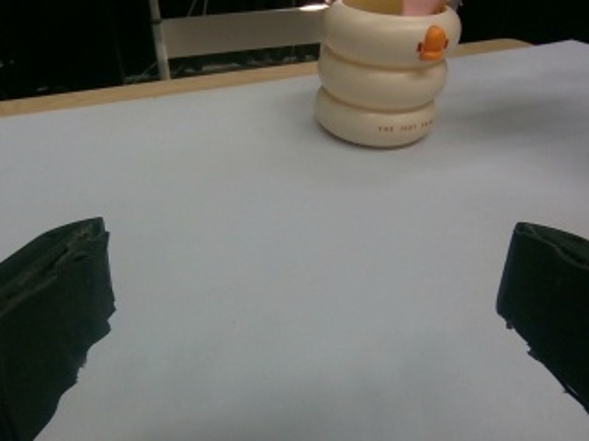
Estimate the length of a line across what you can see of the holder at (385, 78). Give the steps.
Physical size ≈ 9.8 cm
Edges: (318, 66), (447, 77)
Size in pixels = sqrt((447 - 318)^2 + (77 - 66)^2) = 129 px
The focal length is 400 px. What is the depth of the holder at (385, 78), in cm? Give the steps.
Distance = focal length * physical size / size in pixels = 400 * 9.8 / 129 = 30.4 cm
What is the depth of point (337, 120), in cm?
32.3
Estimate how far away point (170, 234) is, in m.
0.246
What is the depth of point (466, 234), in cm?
24.8
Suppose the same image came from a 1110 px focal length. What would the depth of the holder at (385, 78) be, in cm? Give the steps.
Distance = focal length * physical size / size in pixels = 1110 * 9.8 / 129 = 84.3 cm
